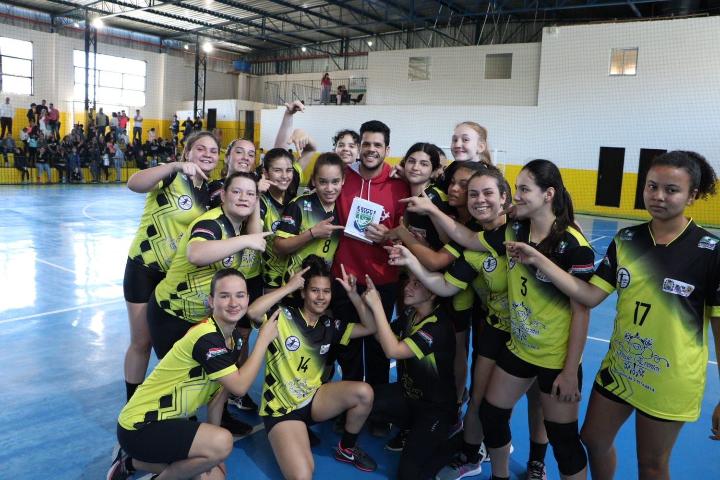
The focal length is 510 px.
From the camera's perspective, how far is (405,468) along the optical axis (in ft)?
11.4

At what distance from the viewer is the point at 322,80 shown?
29.0m

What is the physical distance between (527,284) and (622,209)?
18.8m

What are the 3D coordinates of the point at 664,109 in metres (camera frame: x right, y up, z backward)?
(10.80, 4.64, -18.09)

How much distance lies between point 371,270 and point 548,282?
1460 millimetres

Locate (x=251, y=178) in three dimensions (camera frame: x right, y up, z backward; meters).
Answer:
(-0.77, 0.44, -3.64)

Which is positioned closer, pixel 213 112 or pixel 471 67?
pixel 471 67

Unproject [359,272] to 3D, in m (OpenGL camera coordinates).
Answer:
(-0.01, -0.26, -4.05)

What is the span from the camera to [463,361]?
410cm

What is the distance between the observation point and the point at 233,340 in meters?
3.47

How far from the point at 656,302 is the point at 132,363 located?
11.9 ft

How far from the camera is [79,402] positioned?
441 cm

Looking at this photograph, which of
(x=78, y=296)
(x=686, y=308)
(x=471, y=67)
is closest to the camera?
(x=686, y=308)

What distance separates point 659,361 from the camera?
2625 millimetres

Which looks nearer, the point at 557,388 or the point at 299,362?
the point at 557,388

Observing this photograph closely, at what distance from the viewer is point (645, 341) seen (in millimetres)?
2672

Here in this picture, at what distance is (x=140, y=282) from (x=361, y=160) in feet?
6.50

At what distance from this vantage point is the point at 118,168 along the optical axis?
2405 centimetres

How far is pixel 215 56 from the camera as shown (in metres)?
35.3

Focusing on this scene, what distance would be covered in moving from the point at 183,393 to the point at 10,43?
29797 mm

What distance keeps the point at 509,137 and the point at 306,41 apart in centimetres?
1649

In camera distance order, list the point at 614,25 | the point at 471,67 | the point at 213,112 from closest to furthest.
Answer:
the point at 614,25, the point at 471,67, the point at 213,112

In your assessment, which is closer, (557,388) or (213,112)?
(557,388)
